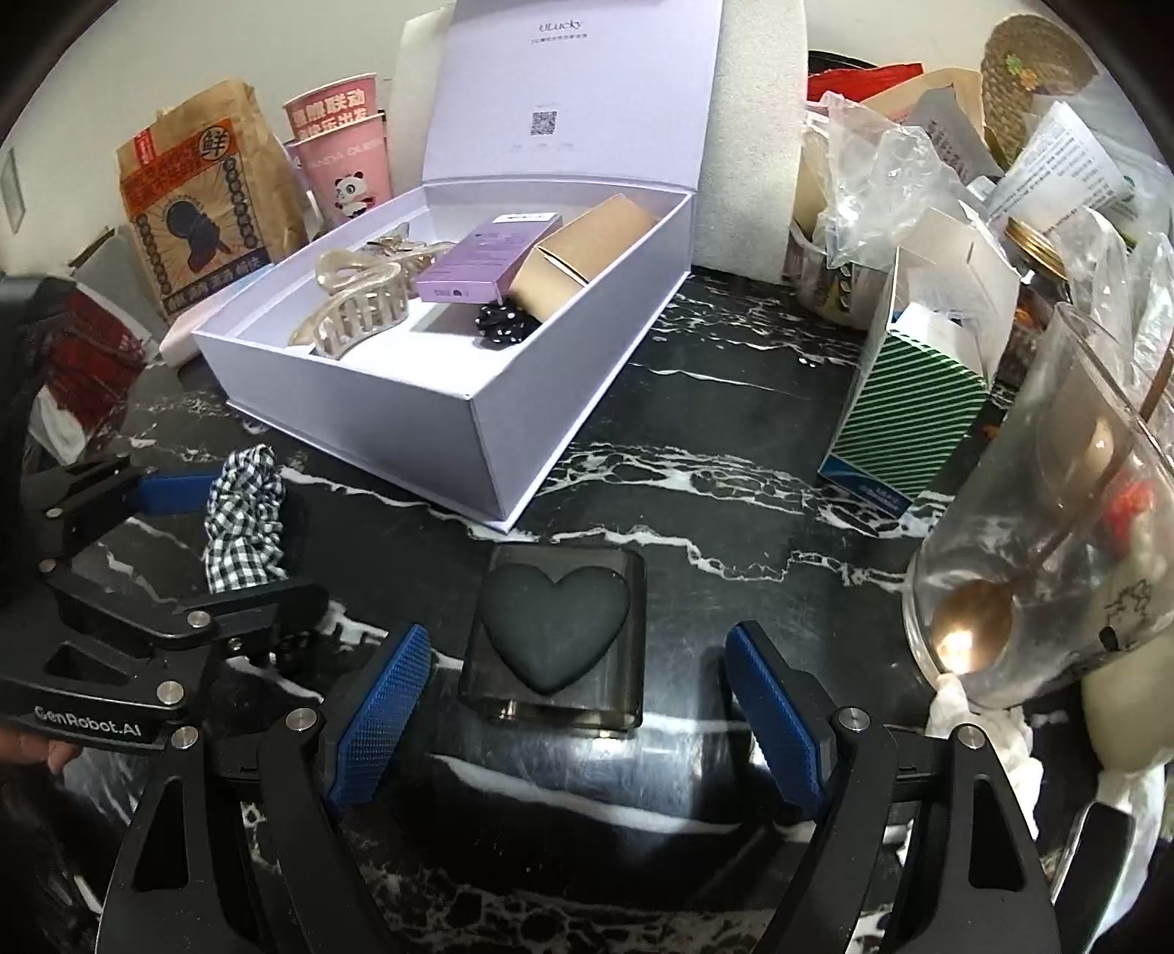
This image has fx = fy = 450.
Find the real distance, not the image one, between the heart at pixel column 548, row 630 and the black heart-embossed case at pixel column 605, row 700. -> Estimated: 2.0 cm.
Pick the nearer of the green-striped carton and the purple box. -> That's the green-striped carton.
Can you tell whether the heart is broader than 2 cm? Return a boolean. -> true
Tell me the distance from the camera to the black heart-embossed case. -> About 9.2 cm from the camera.
